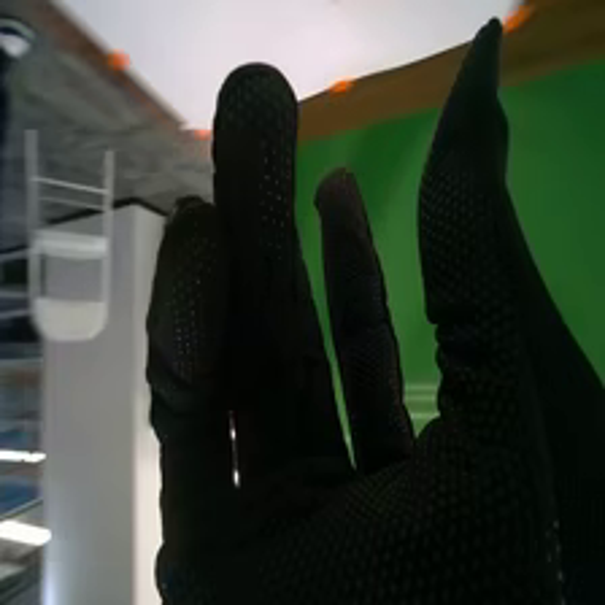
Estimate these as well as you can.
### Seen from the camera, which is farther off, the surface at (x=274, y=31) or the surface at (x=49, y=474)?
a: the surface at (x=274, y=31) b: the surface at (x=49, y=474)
b

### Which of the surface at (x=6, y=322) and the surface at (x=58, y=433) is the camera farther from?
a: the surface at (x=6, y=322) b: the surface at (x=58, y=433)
a

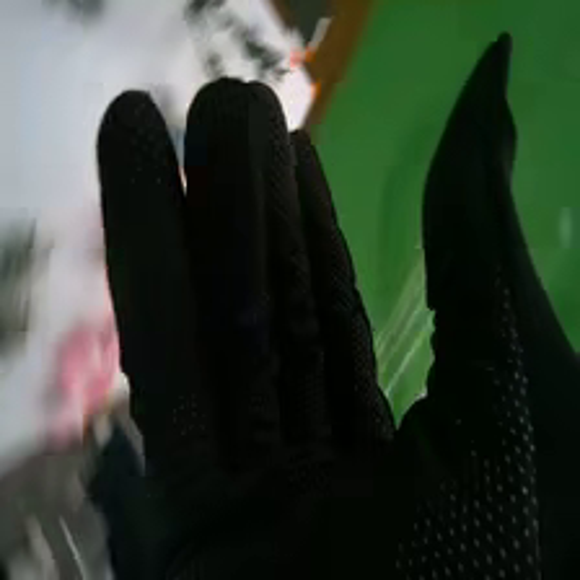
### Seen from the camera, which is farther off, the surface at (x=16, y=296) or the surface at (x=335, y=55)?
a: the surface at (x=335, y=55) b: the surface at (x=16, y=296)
a

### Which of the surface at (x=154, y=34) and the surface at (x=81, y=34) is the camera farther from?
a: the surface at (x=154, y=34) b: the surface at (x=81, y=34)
a

